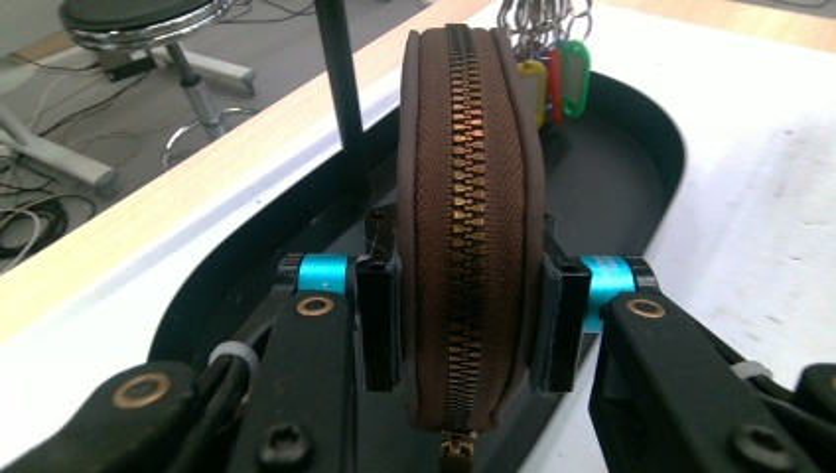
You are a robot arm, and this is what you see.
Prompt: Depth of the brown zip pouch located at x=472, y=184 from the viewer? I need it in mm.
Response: Approximately 82 millimeters.

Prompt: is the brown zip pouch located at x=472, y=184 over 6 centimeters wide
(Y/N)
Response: N

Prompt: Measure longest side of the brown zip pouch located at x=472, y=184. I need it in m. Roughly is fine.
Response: Estimated 0.09 meters.

